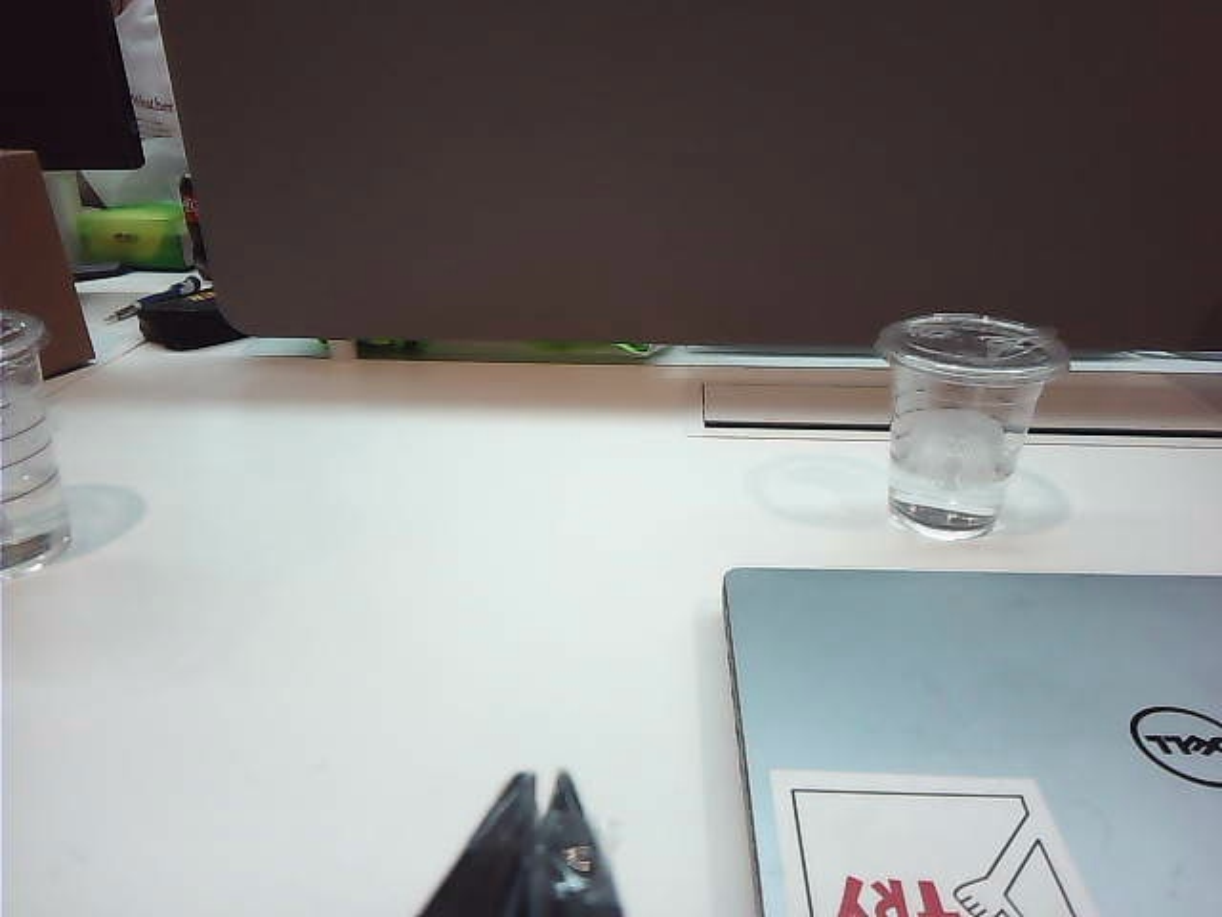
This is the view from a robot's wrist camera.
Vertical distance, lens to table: 24.8 cm.
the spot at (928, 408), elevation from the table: 7.8 cm.
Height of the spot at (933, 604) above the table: 2.2 cm.
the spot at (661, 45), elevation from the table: 24.9 cm.
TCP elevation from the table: 17.3 cm.
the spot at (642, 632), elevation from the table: 0.0 cm.
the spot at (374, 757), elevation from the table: 0.0 cm.
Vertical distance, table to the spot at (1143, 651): 2.2 cm.
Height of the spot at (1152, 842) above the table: 2.2 cm.
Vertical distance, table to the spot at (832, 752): 2.2 cm.
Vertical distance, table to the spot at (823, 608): 2.2 cm.
